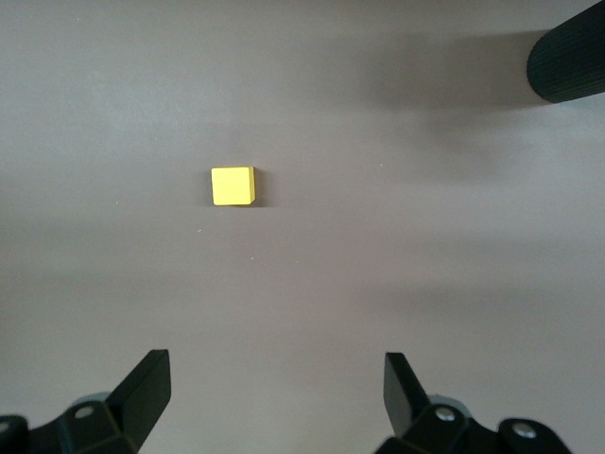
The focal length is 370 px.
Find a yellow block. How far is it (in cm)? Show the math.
Pixel: (232, 182)
Edge pixels: (213, 186), (253, 185)
Size in the image = √((253 - 213)² + (186 - 185)²) = 40 px
Physical size ≈ 5.3 cm
Depth = focal length · physical size / size in the image = 370 · 5.3 / 40 = 49.0 cm
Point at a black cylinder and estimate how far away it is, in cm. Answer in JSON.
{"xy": [565, 61], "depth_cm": 39.9}
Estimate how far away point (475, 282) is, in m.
0.54
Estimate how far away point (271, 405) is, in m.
0.60
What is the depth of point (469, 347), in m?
0.56
